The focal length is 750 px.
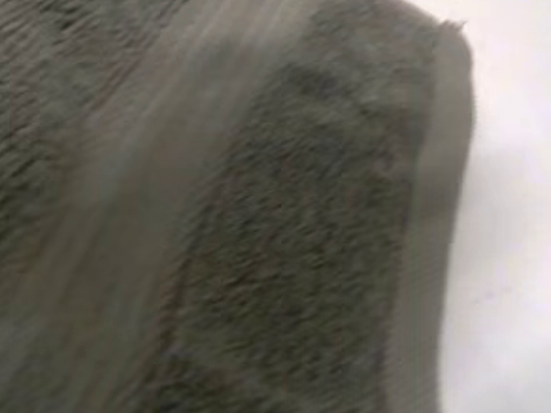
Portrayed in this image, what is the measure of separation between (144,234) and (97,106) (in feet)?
0.125

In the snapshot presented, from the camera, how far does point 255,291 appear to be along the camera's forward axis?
0.188m

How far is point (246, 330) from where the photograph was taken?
181 millimetres

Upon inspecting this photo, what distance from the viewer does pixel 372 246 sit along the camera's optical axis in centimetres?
21.3

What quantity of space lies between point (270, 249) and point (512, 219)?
97 mm

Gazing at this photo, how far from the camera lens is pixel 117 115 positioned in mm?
194

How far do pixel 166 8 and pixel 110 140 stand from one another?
0.182 ft

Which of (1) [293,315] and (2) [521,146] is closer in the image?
(1) [293,315]

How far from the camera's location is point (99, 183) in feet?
0.596

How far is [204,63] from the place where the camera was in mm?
219

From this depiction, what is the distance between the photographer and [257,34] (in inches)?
9.23

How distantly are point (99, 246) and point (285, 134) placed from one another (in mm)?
70

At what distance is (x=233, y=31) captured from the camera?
231 millimetres

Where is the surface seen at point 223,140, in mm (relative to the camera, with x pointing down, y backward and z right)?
(-19, -207, -14)

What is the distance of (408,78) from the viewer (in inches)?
10.22

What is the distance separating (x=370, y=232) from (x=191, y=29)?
0.082 metres

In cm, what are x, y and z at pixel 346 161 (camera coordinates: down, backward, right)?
(-1.4, -22.5, 2.1)

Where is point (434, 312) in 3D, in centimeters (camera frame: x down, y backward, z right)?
(3.0, -21.5, 4.5)
